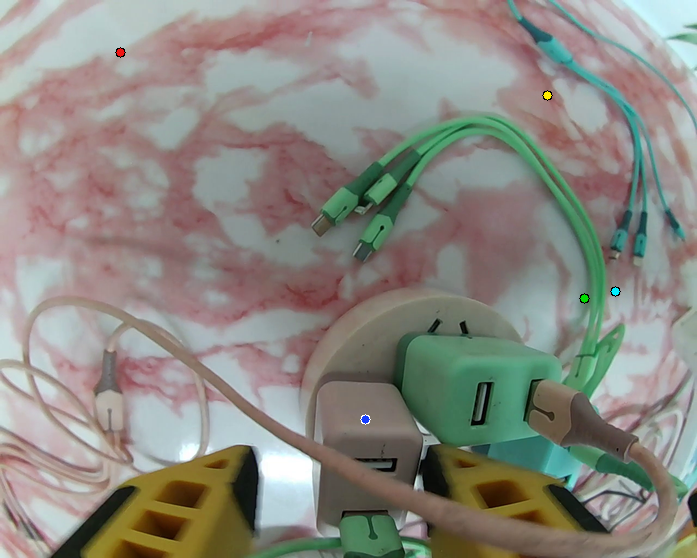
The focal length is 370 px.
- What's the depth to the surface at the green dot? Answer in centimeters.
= 17.5
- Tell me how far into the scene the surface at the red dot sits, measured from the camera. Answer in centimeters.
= 13.0
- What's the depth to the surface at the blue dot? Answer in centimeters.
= 9.2
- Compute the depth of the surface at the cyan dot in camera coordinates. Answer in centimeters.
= 18.0
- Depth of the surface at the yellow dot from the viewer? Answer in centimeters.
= 16.3
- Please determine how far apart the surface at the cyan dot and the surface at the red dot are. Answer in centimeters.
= 31.3
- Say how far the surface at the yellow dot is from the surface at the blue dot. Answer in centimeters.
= 19.5
